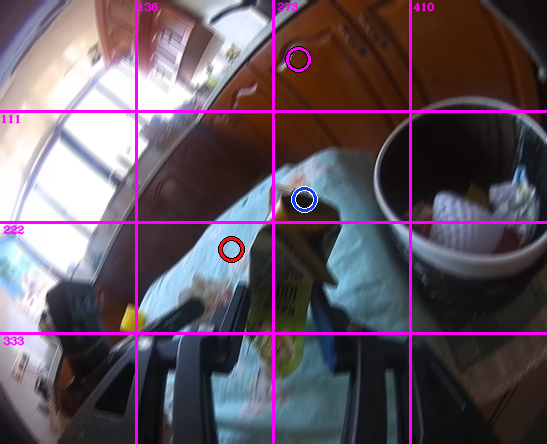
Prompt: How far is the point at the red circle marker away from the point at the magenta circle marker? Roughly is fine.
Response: 62 centimetres

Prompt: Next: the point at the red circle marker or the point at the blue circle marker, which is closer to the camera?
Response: the point at the blue circle marker

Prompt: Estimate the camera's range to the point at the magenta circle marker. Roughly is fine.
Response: 50 centimetres

